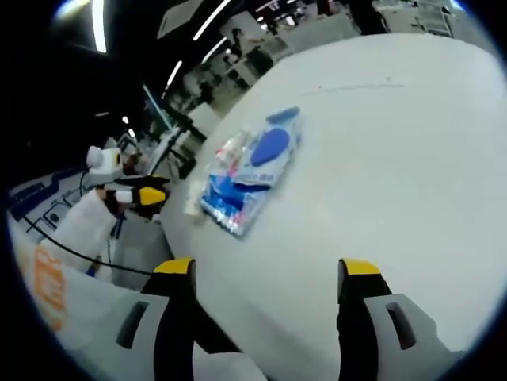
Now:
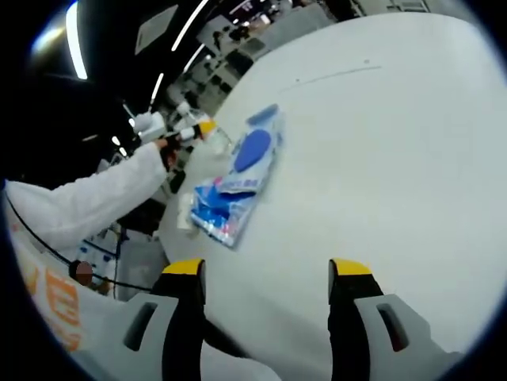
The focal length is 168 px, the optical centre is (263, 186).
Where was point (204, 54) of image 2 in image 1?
[225, 47]
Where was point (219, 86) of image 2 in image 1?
[236, 81]
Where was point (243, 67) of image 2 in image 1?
[263, 66]
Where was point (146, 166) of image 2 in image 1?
moved
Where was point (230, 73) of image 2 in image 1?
[249, 70]
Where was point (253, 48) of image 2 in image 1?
[276, 48]
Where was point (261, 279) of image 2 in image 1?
[267, 270]
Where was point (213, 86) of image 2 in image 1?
[229, 80]
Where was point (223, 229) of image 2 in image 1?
[232, 219]
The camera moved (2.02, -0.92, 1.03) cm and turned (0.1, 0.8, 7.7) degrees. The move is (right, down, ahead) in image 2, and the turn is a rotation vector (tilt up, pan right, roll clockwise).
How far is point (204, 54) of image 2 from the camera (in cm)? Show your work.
In image 1: (225, 47)
Lens distortion: too large to triangulate
Depth by eye ≈ 302.0 cm
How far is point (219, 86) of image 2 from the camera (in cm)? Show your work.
In image 1: (236, 81)
Lens distortion: too large to triangulate
Depth by eye ≈ 381.4 cm
